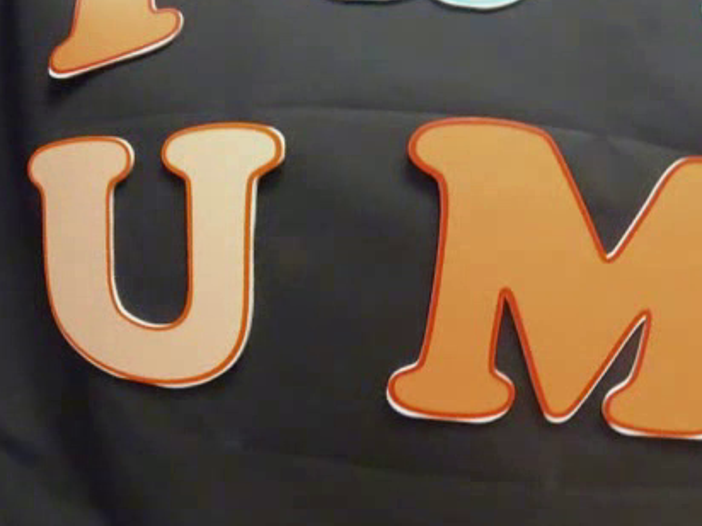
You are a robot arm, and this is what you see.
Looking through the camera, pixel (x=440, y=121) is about 19.3 inches away.
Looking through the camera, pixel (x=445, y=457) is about 19.8 inches away.
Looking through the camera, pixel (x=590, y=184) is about 18.6 inches away.
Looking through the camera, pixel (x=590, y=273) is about 18.5 inches away.
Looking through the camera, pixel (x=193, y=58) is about 21.2 inches away.
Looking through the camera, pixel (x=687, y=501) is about 18.0 inches away.
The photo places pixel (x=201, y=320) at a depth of 21.5 inches.
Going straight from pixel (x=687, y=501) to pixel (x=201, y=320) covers 22.6 inches.
